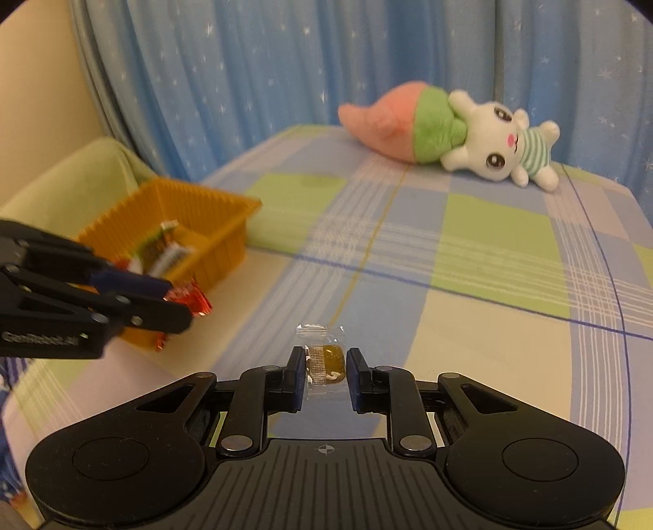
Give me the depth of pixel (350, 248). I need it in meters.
Around 0.327 meters
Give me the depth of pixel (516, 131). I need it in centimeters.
Around 33.4 centimeters
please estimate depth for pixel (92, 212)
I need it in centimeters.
Around 91.2 centimeters
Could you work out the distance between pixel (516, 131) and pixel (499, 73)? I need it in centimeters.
Around 21.2 centimeters
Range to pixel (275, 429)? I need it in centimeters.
Around 20.1 centimeters
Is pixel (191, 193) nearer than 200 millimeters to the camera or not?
No
